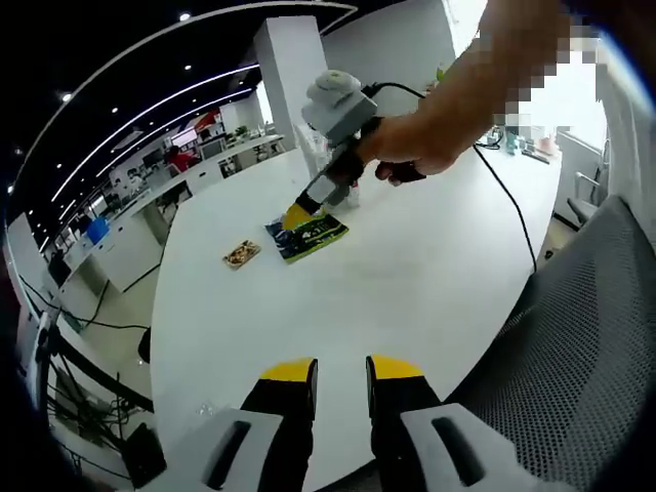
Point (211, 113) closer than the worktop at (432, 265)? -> No.
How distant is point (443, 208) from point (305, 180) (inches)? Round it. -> 15 inches.
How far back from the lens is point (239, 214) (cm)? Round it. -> 51 centimetres.
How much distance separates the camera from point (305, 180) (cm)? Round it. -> 60 centimetres.
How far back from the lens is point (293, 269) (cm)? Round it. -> 31 centimetres.
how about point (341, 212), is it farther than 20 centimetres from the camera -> Yes.
